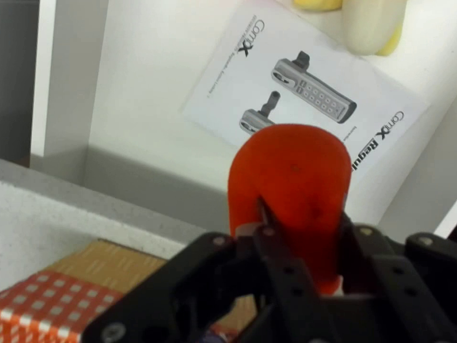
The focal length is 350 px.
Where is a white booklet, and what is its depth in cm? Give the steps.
Position in the image: (283, 76)
Edges: (216, 49), (380, 157)
Size in pixels = sqrt((380 - 216)**2 + (157 - 49)**2) = 196 px
Actual size ~ 21.5 cm
Depth = focal length * actual size / size in pixels = 350 * 21.5 / 196 = 38.4 cm
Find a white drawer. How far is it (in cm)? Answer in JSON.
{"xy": [124, 50], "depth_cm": 38.0}
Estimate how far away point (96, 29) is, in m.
0.35
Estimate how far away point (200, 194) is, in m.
0.44
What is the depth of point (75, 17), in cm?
31.4
